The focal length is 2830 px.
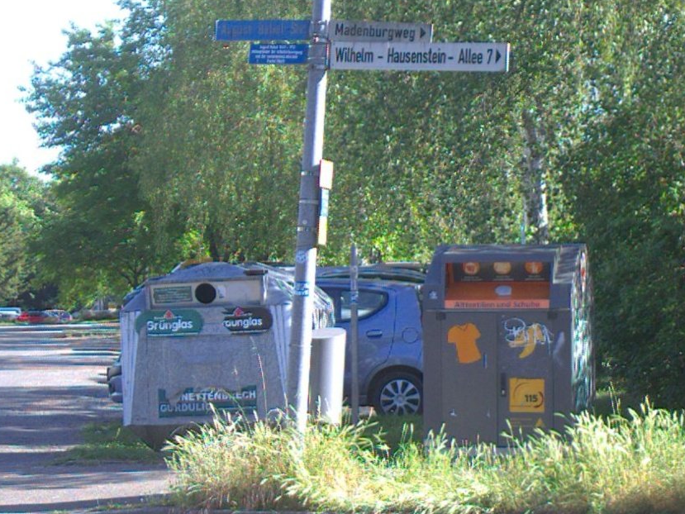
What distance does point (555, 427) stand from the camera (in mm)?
22848

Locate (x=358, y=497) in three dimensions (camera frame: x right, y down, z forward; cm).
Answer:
(11, 166, 1969)

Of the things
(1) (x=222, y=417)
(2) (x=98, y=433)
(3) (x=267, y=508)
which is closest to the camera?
(3) (x=267, y=508)

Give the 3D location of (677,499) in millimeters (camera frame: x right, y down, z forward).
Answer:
(2237, 1611, 19017)

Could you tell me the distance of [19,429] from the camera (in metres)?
27.3

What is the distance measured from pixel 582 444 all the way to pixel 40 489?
181 inches

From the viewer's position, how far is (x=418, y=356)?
27.9m

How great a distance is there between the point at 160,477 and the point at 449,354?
623 cm

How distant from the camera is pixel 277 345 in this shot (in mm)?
23541

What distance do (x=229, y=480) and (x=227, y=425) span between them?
0.54 m

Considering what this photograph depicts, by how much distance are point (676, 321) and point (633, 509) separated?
8.83 metres

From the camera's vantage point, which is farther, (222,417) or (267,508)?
(222,417)

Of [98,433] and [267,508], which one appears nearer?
[267,508]

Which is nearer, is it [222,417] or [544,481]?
[544,481]

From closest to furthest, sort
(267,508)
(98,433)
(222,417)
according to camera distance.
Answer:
1. (267,508)
2. (222,417)
3. (98,433)

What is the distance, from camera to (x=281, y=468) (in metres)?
20.1

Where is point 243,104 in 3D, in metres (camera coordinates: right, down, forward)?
(-2.22, -3.39, 63.49)

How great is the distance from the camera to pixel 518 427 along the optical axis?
22.9 metres

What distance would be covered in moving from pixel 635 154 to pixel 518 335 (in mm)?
5888

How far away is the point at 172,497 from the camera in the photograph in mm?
20455

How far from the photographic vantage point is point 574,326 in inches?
897

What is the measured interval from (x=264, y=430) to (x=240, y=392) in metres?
3.19

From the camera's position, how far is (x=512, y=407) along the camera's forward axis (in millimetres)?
22906
